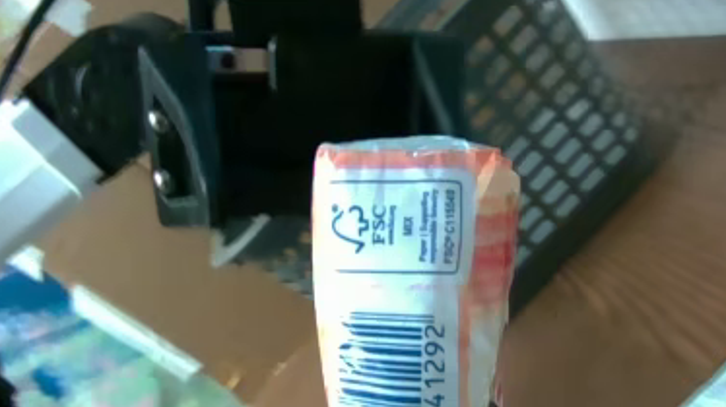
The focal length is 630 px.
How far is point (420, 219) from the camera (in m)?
0.068
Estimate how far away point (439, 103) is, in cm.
20.6
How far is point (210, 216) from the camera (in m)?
0.166
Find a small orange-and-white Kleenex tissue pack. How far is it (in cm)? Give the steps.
Location: (412, 194)
Edges: (323, 358), (495, 358)
Apparent size = 495 - 323 = 172 px
True size ≈ 2.0 cm
Depth = focal length * true size / apparent size = 630 * 2.0 / 172 = 7.3 cm
